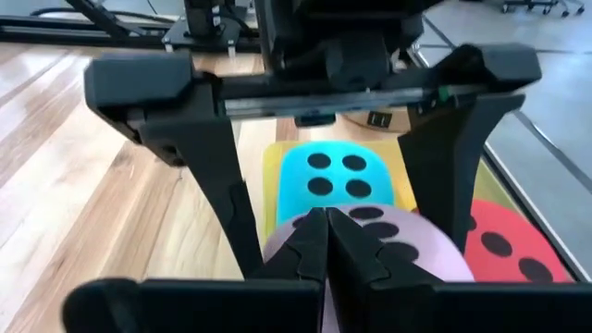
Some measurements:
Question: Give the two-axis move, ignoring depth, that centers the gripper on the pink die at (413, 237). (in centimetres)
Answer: 3.6 centimeters to the right; 1.2 centimeters down

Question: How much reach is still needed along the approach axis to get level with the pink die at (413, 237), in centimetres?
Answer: around 0.6 centimeters

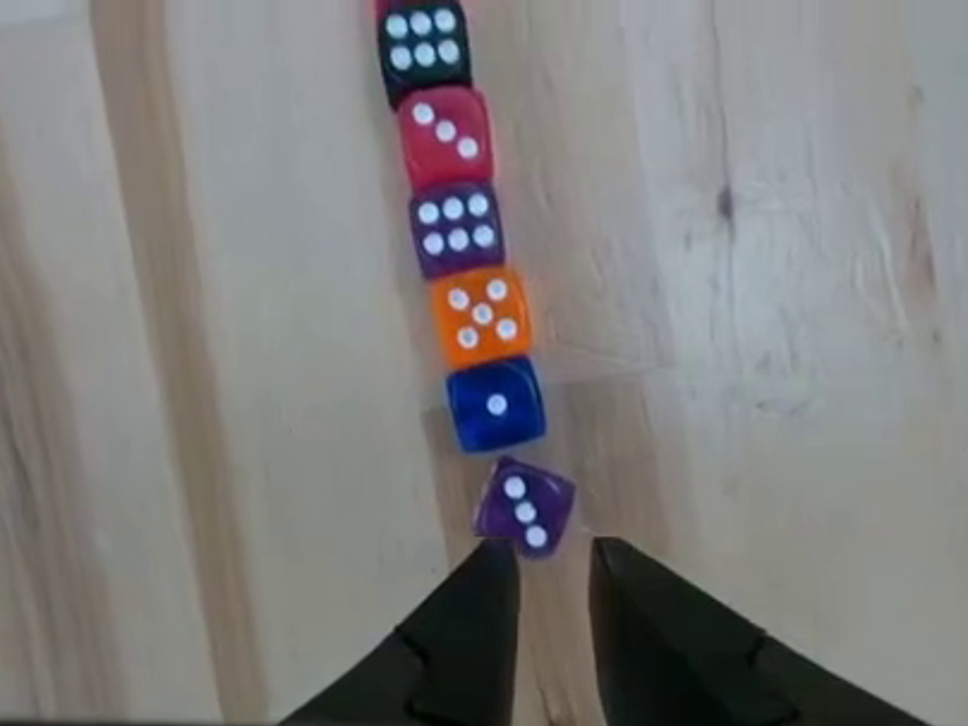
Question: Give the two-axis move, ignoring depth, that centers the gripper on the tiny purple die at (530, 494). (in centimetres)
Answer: 0.3 centimeters to the left; 0.4 centimeters up

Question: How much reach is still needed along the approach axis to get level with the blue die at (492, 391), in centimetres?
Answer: around 1.9 centimeters

